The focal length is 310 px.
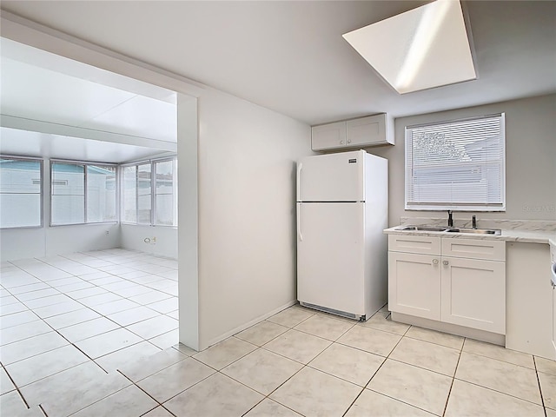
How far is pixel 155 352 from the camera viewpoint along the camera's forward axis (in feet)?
8.10

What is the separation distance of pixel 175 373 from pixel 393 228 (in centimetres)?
252

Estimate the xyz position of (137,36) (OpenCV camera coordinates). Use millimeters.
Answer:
(-809, -989, 1759)

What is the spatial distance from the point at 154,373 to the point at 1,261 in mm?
6112

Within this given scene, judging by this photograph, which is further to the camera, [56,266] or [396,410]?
[56,266]

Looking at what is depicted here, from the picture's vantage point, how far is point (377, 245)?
3.36m

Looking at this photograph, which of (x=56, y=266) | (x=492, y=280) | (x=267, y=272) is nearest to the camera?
(x=492, y=280)

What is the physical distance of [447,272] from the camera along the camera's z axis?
8.92ft

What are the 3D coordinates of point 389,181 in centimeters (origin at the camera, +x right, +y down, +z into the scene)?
(135, -33, 368)

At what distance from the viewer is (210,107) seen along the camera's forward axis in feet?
8.41

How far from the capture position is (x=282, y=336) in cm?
274

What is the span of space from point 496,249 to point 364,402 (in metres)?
1.66

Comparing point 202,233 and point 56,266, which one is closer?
point 202,233

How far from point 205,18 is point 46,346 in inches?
112

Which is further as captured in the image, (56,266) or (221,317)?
(56,266)

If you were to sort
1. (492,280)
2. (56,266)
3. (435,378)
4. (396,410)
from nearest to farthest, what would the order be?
1. (396,410)
2. (435,378)
3. (492,280)
4. (56,266)

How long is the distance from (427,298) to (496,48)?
2051mm

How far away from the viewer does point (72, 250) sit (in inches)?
283

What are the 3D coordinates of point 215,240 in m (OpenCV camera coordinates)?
(-0.54, 0.27, 2.61)

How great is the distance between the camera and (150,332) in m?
2.86

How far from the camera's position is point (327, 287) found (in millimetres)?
3277

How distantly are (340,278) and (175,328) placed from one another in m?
1.72

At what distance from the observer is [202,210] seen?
98.7 inches
